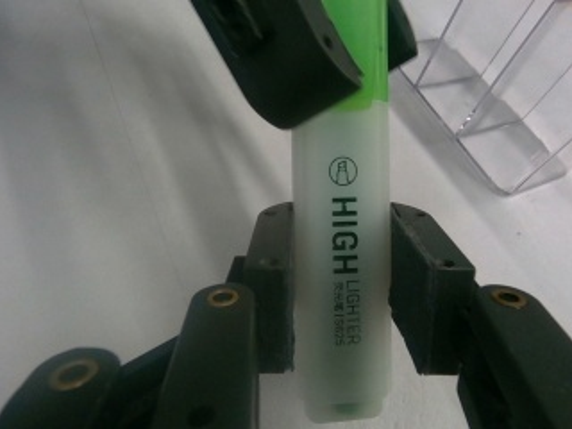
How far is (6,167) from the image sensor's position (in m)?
0.16

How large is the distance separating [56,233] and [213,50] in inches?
5.12

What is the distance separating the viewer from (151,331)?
0.449 feet

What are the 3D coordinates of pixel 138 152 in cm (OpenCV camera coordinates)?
(-6.5, -2.7, 17.6)

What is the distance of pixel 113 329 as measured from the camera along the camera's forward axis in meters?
0.14

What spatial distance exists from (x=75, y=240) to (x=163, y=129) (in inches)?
2.54

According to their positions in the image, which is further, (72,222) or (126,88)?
(126,88)

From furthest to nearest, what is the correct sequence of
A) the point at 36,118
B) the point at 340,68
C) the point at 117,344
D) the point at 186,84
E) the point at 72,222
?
the point at 186,84
the point at 36,118
the point at 72,222
the point at 117,344
the point at 340,68

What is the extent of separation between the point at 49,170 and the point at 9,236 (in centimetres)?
3.2

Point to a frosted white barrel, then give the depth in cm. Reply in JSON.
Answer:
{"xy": [340, 269], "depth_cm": 8.2}

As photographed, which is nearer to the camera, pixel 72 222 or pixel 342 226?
pixel 342 226

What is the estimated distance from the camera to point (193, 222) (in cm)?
16.2

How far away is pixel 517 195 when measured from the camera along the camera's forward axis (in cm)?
19.9

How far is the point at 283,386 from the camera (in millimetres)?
130

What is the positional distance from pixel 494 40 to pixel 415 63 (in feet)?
0.21

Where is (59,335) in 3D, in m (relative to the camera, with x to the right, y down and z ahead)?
(-0.075, 0.040, 0.132)

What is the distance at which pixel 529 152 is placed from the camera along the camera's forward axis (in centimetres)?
21.6

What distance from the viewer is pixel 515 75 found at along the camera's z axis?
17.3 cm
